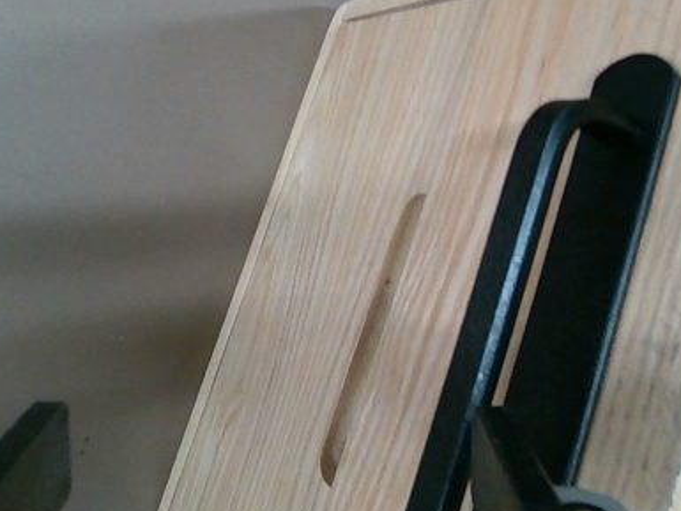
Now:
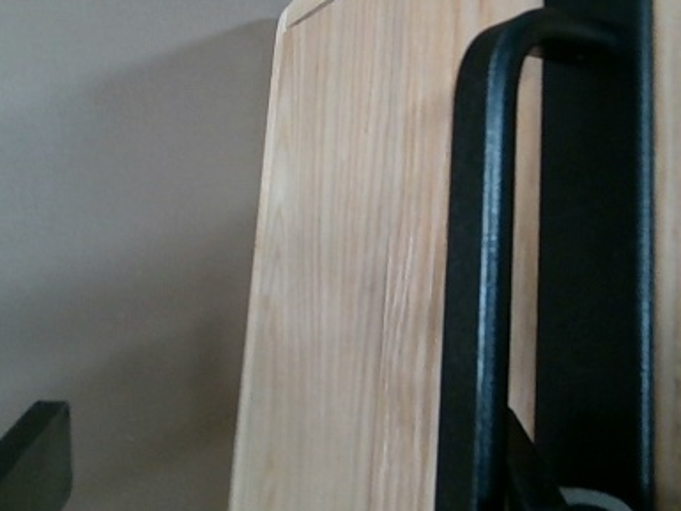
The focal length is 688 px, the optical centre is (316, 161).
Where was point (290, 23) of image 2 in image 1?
[347, 18]
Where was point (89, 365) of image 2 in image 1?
[98, 267]
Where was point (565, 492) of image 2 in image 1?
on the gripper
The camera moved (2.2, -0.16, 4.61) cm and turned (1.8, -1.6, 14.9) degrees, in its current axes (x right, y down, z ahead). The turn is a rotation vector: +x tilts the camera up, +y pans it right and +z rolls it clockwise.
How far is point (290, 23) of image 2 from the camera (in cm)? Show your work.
Match in image 1: (347, 18)
Lens distortion: small
Without the rotation = (347, 18) rotated by (-1.8, 1.6, -14.9) degrees = (331, 34)
Disparity in x = 331 - 290 = 41 px
Pixels from centre = 331 - 316 = 15 px
Depth = (focal length * move right - pixels from centre * move ahead) / disparity = (688 * 2.2 - 15 * 4.61) / 41 = (1513.6 - 69.15) / 41 = 1444.45 / 41 = 35.2 cm
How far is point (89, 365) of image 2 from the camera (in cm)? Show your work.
Match in image 1: (98, 267)
Lens distortion: small
Without the rotation = (98, 267) rotated by (-1.8, 1.6, -14.9) degrees = (155, 338)
Disparity in x = 155 - 89 = 66 px
Pixels from centre = 155 - 316 = -161 px
Depth = (focal length * move right - pixels from centre * move ahead) / disparity = (688 * 2.2 - (-161) * 4.61) / 66 = (1513.6 - (-742.21)) / 66 = 2255.81 / 66 = 34.2 cm
